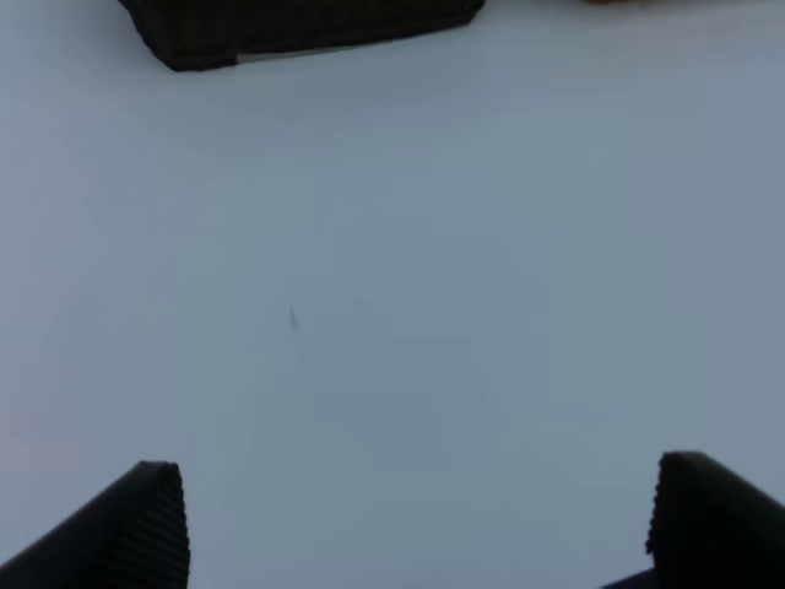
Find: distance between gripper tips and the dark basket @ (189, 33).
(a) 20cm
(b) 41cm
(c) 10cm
b
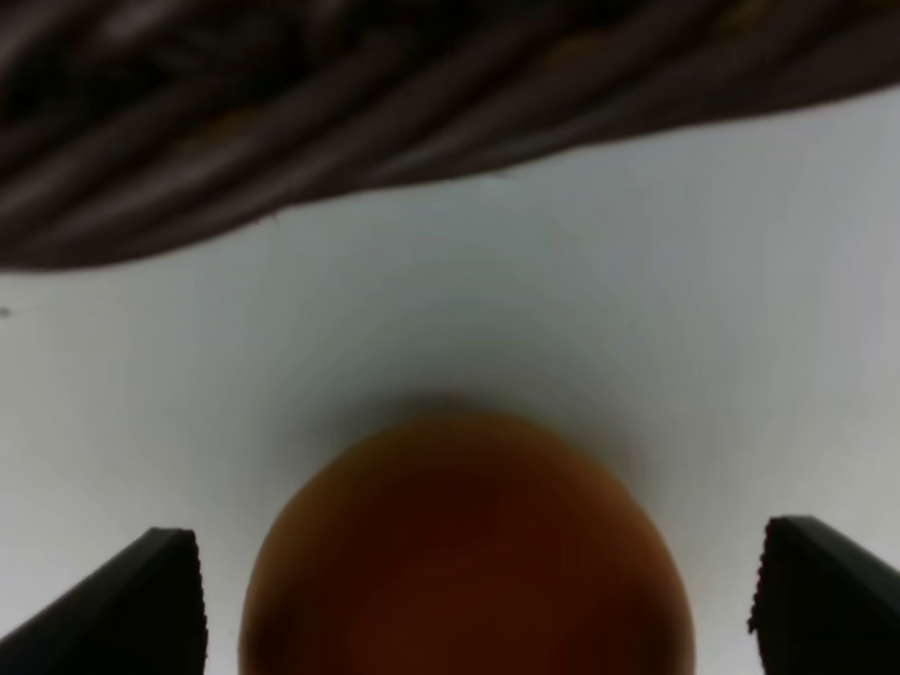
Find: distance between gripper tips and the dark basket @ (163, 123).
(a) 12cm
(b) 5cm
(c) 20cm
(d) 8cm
d
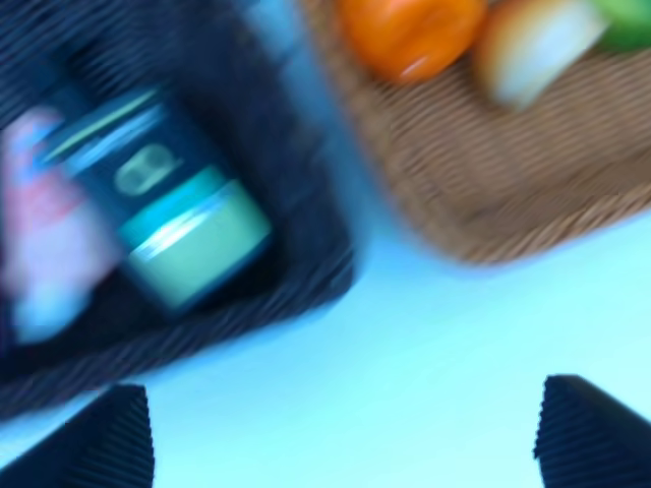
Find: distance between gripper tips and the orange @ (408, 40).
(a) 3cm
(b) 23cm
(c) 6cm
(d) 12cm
b
